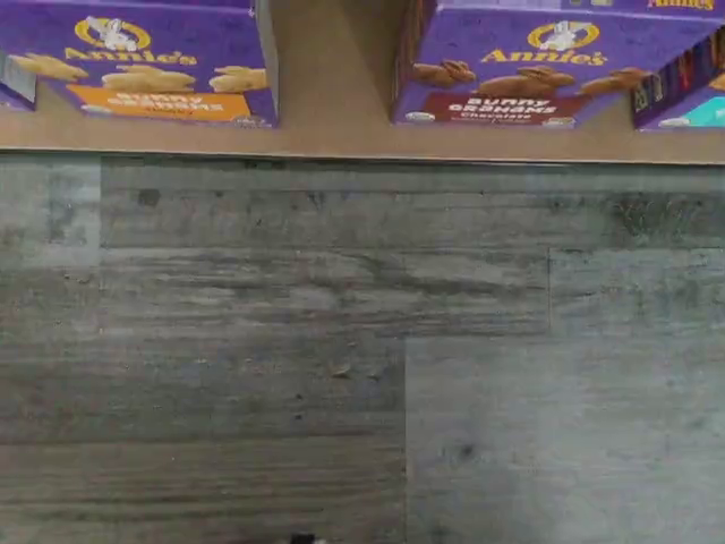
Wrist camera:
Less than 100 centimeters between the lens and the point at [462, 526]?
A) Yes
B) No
A)
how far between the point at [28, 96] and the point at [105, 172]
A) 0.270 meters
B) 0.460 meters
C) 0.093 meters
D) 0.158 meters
C)
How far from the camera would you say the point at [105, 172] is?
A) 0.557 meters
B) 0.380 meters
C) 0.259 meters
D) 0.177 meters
A)
